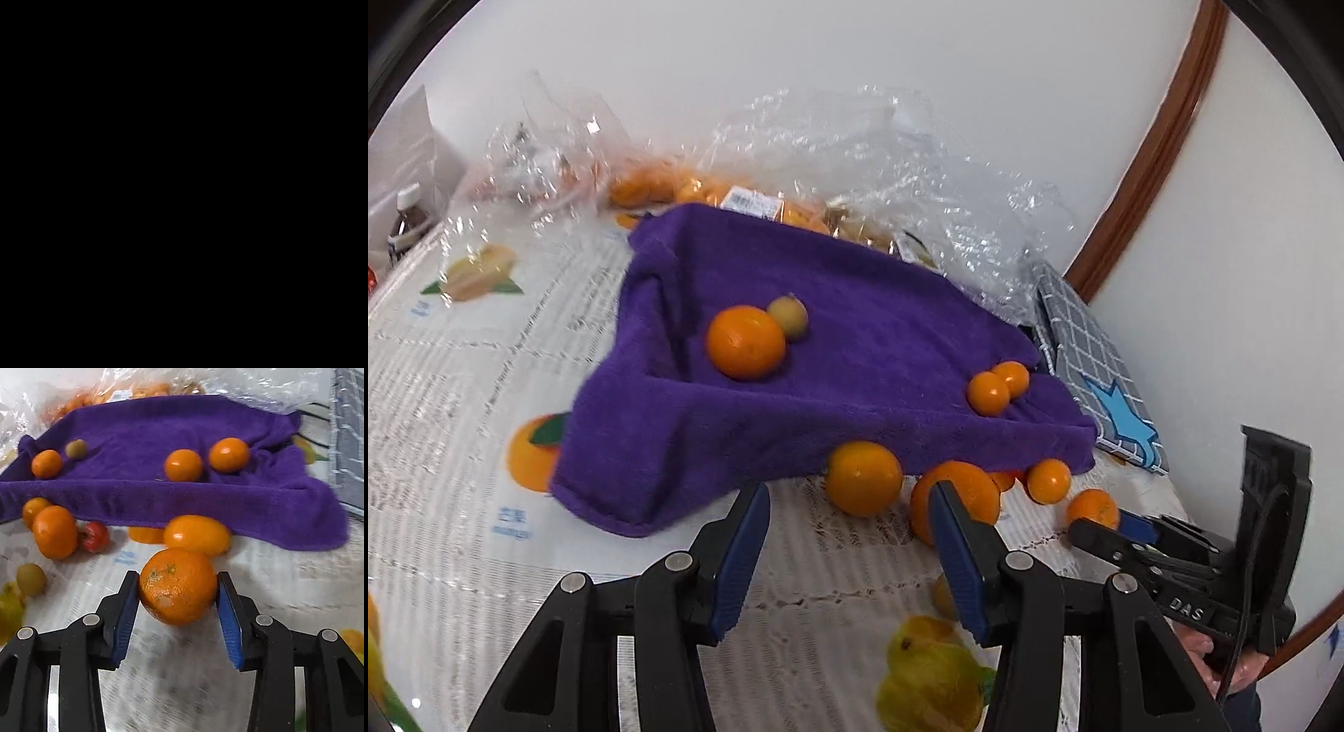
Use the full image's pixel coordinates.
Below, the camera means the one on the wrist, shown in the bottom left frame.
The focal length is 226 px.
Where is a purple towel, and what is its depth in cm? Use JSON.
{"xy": [136, 486], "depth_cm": 15.8}
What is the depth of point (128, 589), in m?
0.100
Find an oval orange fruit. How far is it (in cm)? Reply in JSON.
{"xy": [196, 534], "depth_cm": 14.1}
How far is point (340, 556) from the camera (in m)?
0.135
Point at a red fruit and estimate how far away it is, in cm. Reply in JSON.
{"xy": [94, 536], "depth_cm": 15.7}
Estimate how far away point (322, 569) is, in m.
0.131
